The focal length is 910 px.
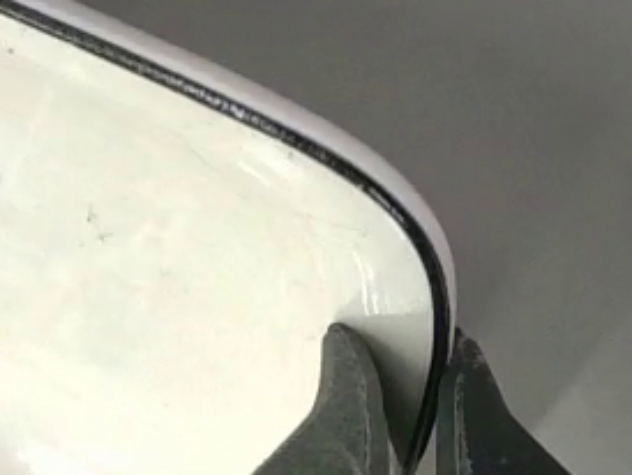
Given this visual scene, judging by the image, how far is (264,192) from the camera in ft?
0.555

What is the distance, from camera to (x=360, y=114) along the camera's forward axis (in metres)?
0.182

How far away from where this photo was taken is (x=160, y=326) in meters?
0.189

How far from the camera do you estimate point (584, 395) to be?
179mm

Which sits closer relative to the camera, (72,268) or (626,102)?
(626,102)

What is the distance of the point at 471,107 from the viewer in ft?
0.572

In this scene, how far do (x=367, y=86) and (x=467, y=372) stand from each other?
0.253ft

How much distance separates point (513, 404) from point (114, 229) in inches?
3.48

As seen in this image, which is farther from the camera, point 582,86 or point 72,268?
point 72,268

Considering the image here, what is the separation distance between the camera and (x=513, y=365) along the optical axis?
0.183 meters

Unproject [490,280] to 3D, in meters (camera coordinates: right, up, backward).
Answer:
(0.035, -0.009, -0.180)

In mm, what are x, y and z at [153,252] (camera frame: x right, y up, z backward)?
(-32, -3, -184)

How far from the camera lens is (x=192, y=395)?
0.628 ft

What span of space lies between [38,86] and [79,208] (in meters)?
0.025

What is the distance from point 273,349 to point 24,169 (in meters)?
0.063

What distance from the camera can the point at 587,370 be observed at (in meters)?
0.177

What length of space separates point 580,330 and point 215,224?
0.245 feet

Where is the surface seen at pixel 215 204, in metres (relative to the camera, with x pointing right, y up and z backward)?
(-0.018, 0.006, -0.175)

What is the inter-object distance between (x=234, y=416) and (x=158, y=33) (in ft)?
0.266

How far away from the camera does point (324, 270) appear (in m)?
0.164

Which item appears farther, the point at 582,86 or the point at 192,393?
the point at 192,393
